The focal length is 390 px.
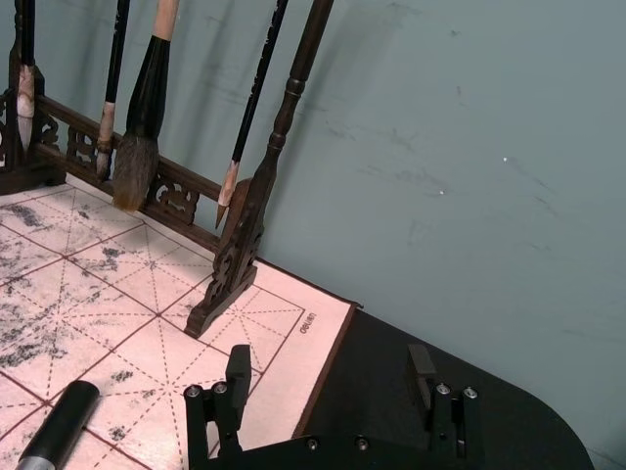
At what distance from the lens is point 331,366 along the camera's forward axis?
33.6cm

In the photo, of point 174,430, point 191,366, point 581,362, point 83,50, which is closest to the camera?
point 174,430

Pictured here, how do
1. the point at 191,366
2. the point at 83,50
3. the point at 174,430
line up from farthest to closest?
the point at 83,50
the point at 191,366
the point at 174,430

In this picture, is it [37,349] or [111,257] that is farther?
[111,257]

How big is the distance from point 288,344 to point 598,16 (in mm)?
372

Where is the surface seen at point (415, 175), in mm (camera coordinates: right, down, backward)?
(104, -59, -384)

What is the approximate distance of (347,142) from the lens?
393mm

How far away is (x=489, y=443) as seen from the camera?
1.043 feet

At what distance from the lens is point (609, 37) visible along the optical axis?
1.010 feet

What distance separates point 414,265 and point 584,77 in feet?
0.732

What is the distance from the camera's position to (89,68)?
0.450 m

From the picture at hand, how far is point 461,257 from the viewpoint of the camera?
0.396 metres

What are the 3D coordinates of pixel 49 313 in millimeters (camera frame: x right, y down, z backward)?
(-196, 59, -286)

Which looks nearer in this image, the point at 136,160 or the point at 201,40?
the point at 136,160

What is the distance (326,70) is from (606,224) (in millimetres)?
299

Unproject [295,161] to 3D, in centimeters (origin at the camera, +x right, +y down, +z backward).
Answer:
(-1.6, -7.9, -41.3)

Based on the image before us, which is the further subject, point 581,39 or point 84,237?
point 84,237

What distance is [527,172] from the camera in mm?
354

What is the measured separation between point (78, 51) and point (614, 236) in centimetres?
59.9

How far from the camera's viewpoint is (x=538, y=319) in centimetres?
39.4

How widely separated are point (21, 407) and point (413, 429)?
0.888 ft

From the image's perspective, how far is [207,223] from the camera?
0.441m

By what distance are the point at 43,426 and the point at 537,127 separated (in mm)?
422
